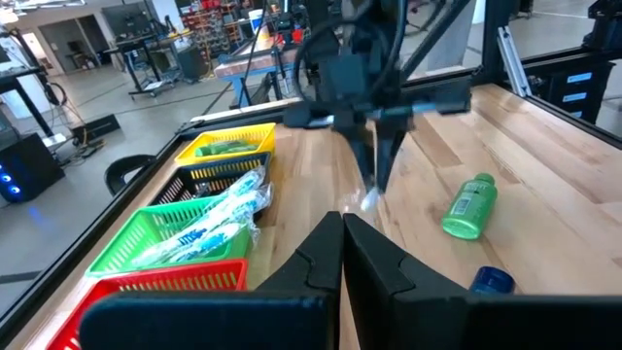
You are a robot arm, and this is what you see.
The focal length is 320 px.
Operator: For this image, determine the depth of the spot at pixel (x=276, y=187). Reply in plain English.
Robot: From where the picture was taken, the spot at pixel (x=276, y=187) is about 1.6 feet away.
Operator: which of the spot at pixel (x=207, y=284) and the spot at pixel (x=127, y=15) does the camera see from farther away
Reply in plain English.
Robot: Ranking the spot at pixel (x=207, y=284) and the spot at pixel (x=127, y=15) by depth, the farther comes out as the spot at pixel (x=127, y=15).
Operator: Which is farther away in this picture, the spot at pixel (x=78, y=262) or the spot at pixel (x=563, y=39)? Reply in plain English.
Robot: Of the spot at pixel (x=78, y=262) and the spot at pixel (x=563, y=39), the one farther from the camera is the spot at pixel (x=563, y=39).
